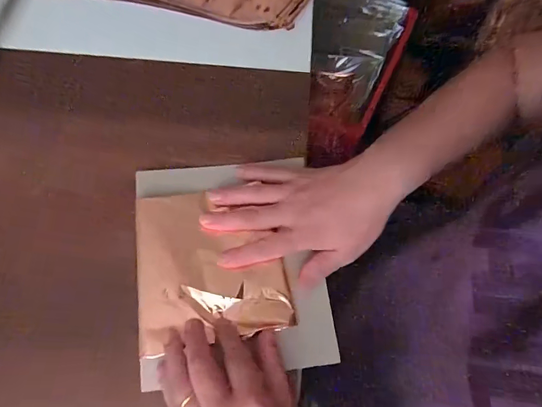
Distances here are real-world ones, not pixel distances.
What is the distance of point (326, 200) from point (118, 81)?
27.0cm

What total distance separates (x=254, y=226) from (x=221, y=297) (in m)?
0.068

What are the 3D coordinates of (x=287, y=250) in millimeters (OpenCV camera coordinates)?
(14, 41, 327)

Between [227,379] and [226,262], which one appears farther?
[226,262]

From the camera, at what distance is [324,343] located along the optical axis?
1.056 ft

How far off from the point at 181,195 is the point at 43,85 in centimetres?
20.7

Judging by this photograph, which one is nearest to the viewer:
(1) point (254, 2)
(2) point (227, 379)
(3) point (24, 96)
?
(2) point (227, 379)

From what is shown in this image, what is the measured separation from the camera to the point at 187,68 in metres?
0.417

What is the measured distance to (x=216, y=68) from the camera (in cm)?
41.7

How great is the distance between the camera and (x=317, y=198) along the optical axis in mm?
319

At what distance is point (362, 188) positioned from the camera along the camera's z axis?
318mm

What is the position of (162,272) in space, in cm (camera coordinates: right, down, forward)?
(-9.8, 6.3, 33.6)

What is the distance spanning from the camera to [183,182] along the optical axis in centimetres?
35.7

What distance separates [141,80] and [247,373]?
0.322 m

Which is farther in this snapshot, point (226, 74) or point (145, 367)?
point (226, 74)

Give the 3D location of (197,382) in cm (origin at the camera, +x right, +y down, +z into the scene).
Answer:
(-5.1, 12.4, 25.8)

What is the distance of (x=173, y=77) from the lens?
1.366 ft

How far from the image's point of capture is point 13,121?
39.0 centimetres

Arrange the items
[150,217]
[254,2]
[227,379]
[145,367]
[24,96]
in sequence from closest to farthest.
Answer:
1. [227,379]
2. [145,367]
3. [150,217]
4. [24,96]
5. [254,2]

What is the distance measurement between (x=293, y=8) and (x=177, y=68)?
6.34 inches

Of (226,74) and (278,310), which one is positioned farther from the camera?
(226,74)

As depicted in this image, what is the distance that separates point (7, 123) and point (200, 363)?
0.322 meters

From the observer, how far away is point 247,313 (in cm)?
32.1
